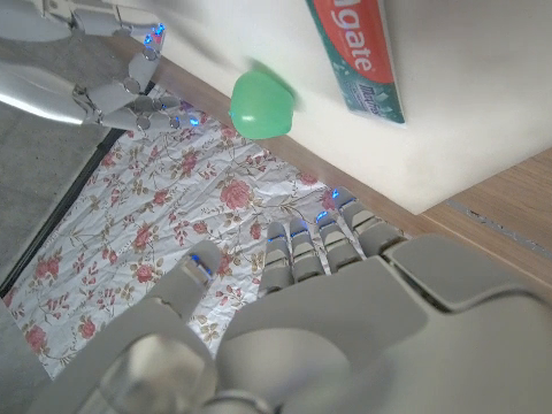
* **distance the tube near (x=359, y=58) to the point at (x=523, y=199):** 207mm
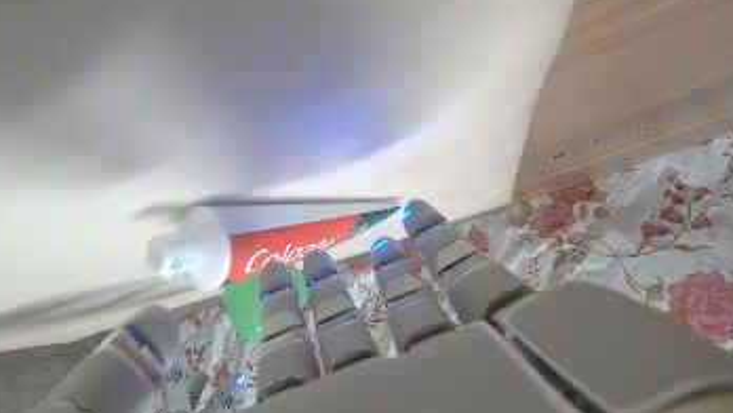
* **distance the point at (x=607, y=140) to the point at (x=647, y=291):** 270mm
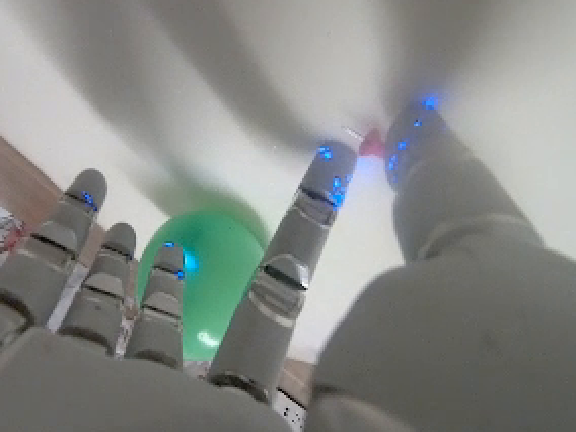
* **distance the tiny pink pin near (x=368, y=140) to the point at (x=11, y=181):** 347mm
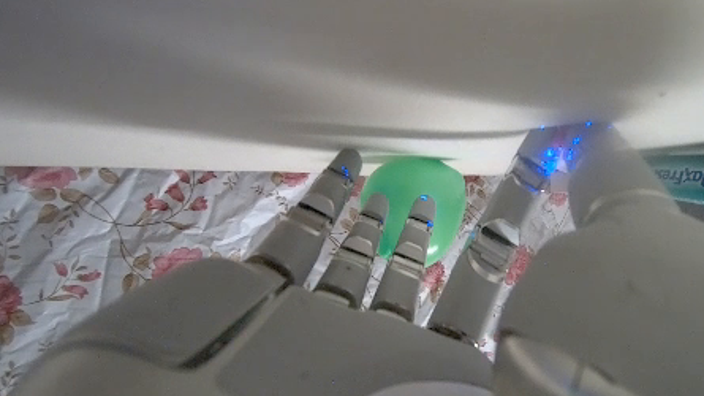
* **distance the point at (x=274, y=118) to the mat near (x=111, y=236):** 515mm
